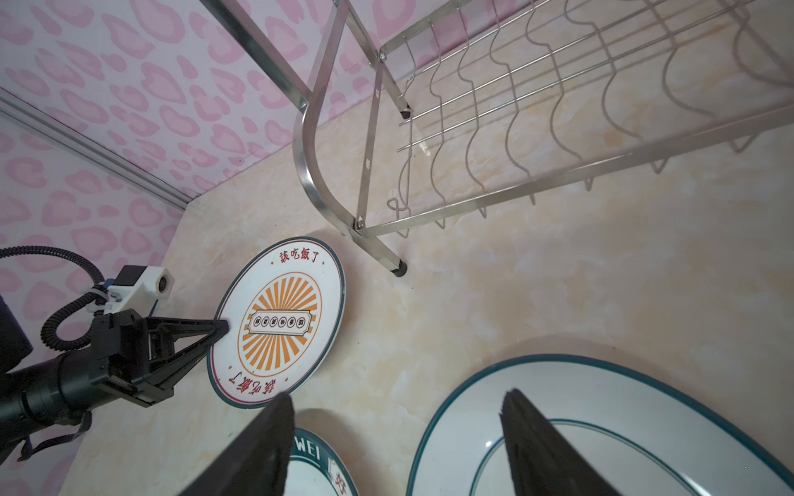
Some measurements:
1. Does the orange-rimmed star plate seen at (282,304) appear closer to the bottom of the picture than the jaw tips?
No.
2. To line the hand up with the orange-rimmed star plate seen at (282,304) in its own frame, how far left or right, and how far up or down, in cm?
Left by 12.8 cm / down by 11.2 cm.
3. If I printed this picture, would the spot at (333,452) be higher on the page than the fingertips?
No.
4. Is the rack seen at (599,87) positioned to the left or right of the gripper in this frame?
Right.
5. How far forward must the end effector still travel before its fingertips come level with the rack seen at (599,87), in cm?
23.5 cm.
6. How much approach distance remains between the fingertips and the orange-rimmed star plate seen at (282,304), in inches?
8.0 in.
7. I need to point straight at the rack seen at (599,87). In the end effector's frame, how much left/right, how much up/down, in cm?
Right by 19.8 cm / up by 9.9 cm.
